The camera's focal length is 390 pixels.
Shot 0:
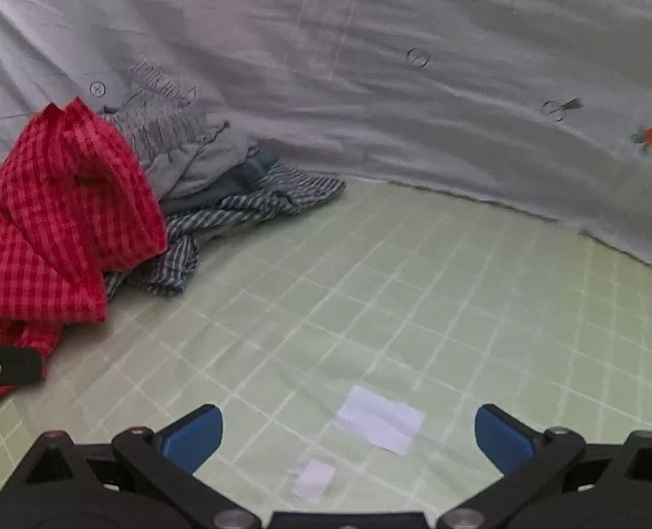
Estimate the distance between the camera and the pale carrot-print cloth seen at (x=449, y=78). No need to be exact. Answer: approx. 44 centimeters
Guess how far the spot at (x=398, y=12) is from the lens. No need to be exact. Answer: approx. 43 centimeters
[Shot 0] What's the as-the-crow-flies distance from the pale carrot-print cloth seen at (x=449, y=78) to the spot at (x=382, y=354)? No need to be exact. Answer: approx. 36 centimeters
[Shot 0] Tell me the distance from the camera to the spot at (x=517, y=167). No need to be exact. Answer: approx. 45 centimeters
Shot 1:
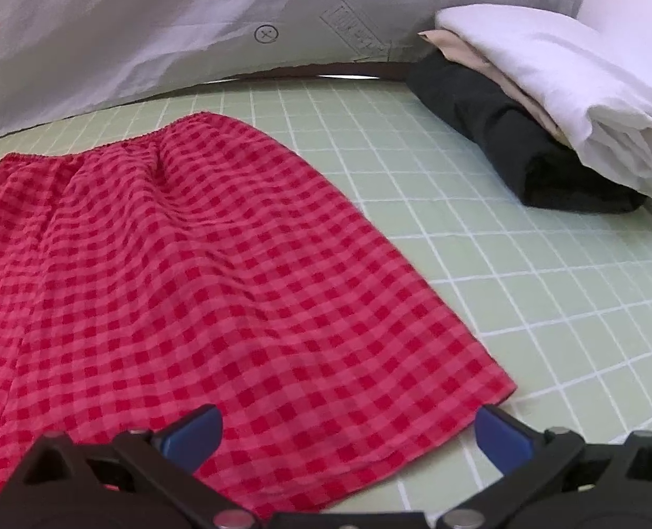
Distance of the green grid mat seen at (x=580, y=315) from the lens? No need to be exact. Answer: approx. 24 centimeters
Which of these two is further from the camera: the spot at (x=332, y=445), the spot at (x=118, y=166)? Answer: the spot at (x=118, y=166)
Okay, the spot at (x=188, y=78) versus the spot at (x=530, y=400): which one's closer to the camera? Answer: the spot at (x=530, y=400)
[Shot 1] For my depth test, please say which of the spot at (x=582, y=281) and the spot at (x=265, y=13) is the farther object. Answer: the spot at (x=265, y=13)
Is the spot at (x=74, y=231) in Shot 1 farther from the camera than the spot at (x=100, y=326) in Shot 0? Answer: no
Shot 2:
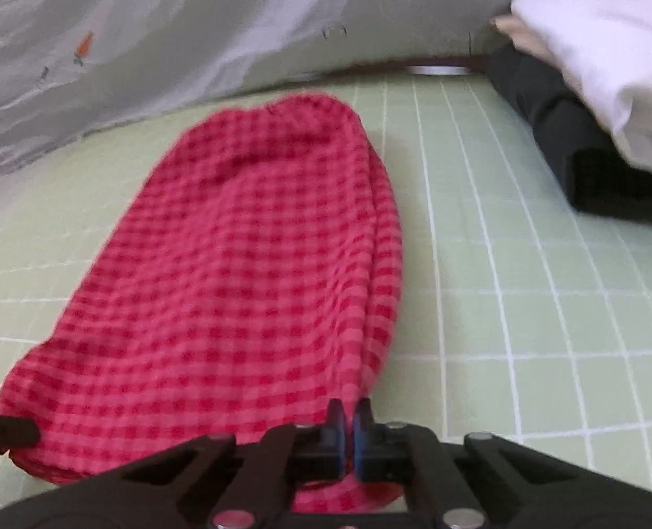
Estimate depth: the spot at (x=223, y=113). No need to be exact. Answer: approx. 37 centimeters
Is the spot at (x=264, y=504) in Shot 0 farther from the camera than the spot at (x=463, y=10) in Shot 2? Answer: no
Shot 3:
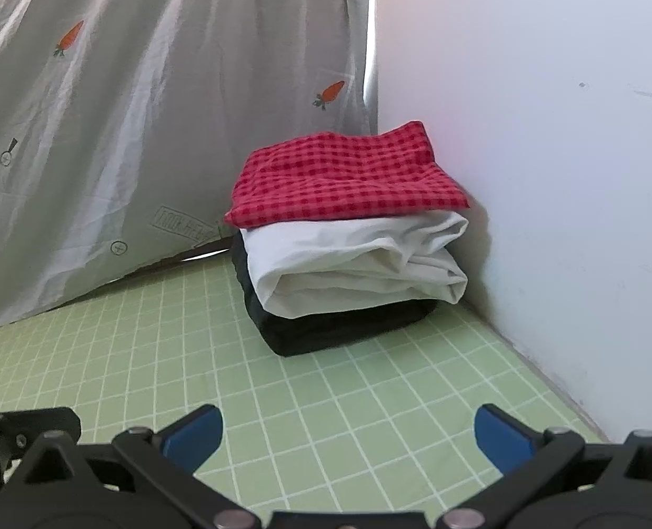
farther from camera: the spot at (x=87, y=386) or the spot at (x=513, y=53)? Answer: the spot at (x=87, y=386)
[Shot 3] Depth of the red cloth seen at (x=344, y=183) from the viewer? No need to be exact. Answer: approx. 45 centimeters
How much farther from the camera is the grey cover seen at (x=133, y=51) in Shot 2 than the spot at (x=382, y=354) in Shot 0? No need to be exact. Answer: 21 centimeters
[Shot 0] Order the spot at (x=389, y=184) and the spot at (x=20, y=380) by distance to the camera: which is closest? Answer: the spot at (x=20, y=380)
